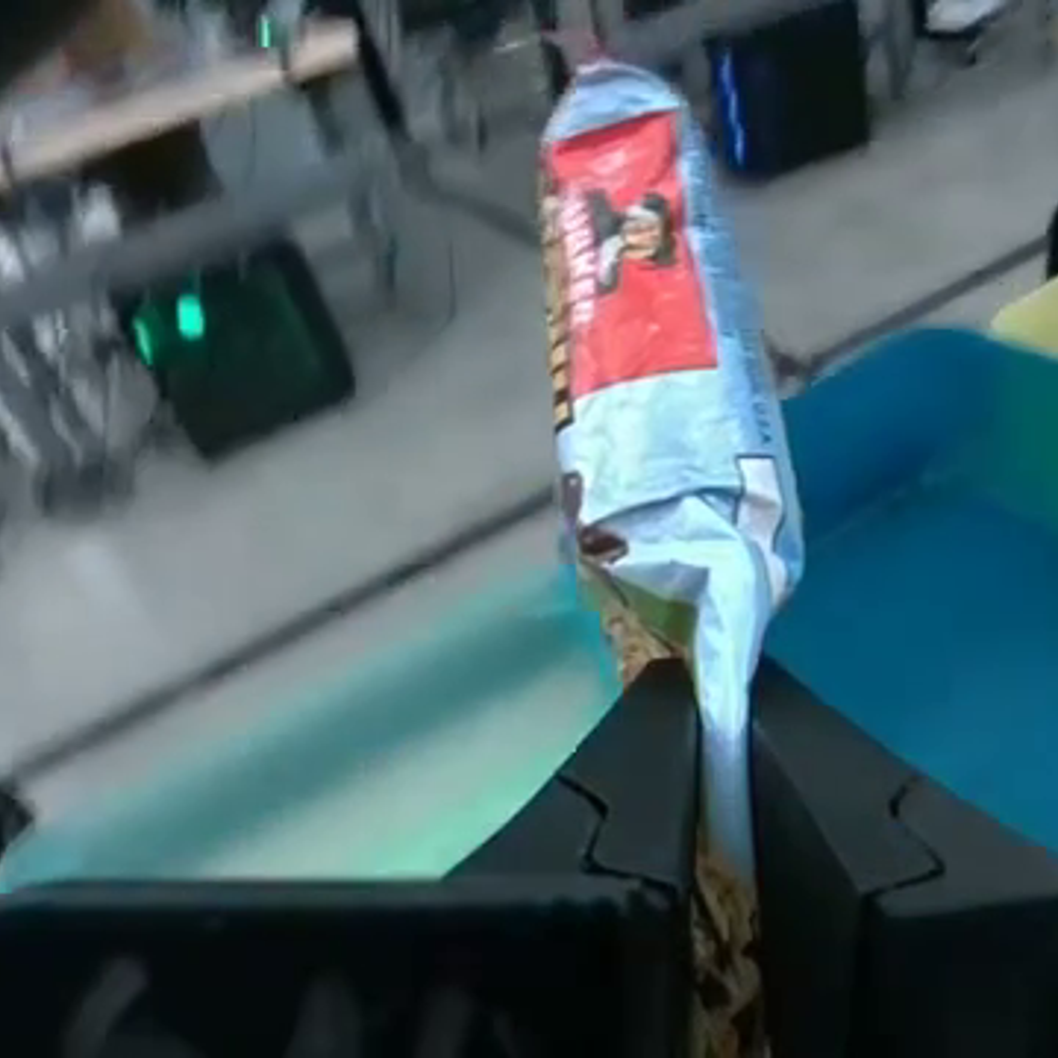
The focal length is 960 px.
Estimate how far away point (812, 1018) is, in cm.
7.1
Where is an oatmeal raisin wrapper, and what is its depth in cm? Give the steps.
Position in the image: (677, 501)
Endpoints: (584, 574), (797, 531)
Size in the image = √((797 − 584)² + (574 − 531)²) = 217 px
Actual size ≈ 2.4 cm
Depth = focal length × actual size / size in the image = 960 × 2.4 / 217 = 10.6 cm
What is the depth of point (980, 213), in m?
2.66
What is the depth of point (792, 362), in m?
2.27
